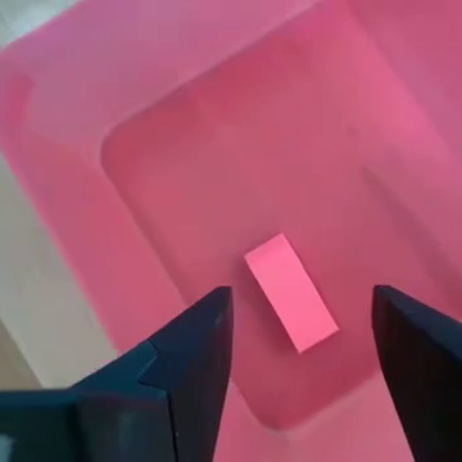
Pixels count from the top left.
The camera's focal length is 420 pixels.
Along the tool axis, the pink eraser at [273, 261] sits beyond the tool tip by 77 mm.
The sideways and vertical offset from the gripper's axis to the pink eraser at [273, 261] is 9 mm left and 23 mm down.
